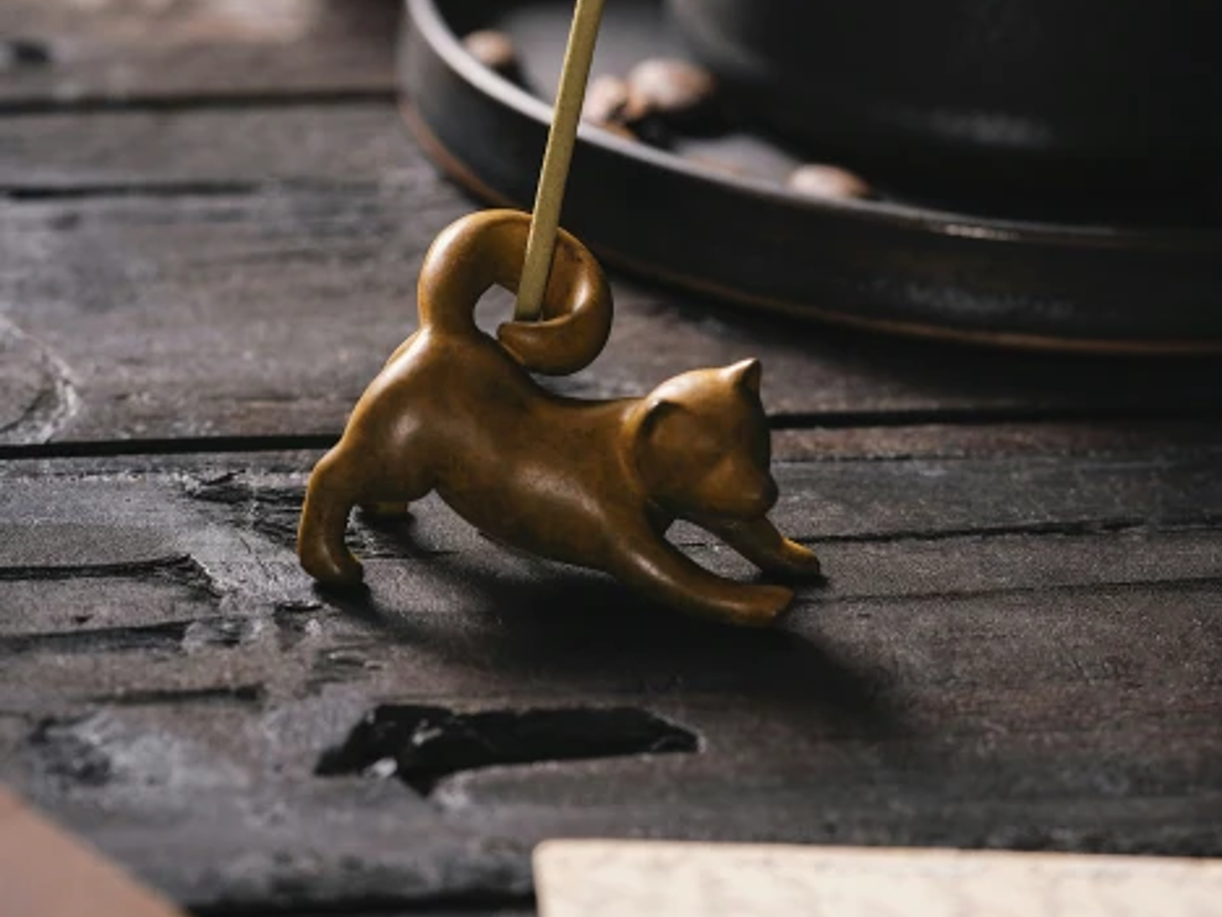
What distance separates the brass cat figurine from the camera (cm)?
around 33.5 centimeters

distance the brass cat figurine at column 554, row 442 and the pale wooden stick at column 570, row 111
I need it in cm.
around 2.8 centimeters

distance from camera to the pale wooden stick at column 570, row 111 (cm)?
around 33.4 centimeters

